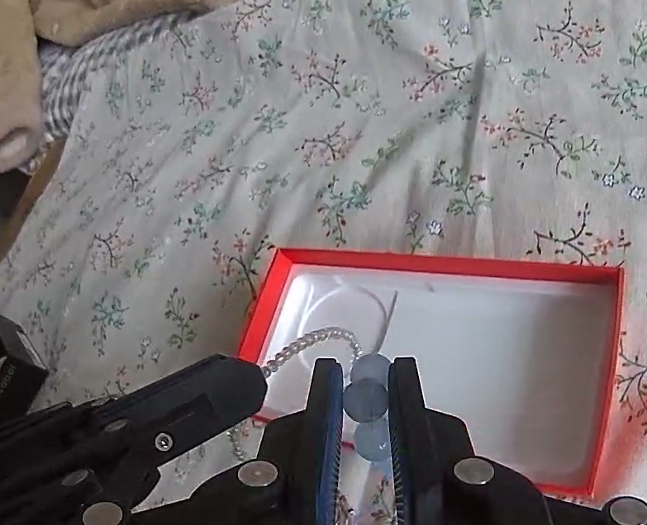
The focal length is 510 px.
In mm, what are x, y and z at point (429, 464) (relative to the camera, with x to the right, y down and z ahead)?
(18, 35, 81)

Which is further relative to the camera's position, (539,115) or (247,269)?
(247,269)

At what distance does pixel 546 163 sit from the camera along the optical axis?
28.3 centimetres

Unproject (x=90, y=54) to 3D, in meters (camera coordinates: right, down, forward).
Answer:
(-0.375, -0.323, 0.695)

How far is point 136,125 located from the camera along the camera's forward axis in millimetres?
582

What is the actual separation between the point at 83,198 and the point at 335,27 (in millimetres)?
329

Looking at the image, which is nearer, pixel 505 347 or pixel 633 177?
pixel 505 347

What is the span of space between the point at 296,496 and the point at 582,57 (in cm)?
37.8

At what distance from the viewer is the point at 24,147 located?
0.772 meters

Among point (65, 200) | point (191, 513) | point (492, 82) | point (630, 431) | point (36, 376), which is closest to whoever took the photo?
point (191, 513)

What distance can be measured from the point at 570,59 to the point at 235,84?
0.334 metres

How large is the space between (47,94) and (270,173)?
0.620 metres

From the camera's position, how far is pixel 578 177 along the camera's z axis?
10.55 inches

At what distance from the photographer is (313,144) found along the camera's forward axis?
40.4 cm

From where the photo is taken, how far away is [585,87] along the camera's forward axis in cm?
31.1

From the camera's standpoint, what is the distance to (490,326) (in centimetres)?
21.9

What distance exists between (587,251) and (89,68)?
71.7 centimetres

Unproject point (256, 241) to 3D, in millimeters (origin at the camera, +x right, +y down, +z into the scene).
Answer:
(-48, -15, 365)

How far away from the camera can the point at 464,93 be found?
36.5 centimetres

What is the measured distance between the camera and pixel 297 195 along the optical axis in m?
0.366

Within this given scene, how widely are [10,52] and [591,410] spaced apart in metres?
1.019

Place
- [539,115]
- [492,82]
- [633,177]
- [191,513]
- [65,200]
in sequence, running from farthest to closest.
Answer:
[65,200]
[492,82]
[539,115]
[633,177]
[191,513]

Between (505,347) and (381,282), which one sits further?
(381,282)
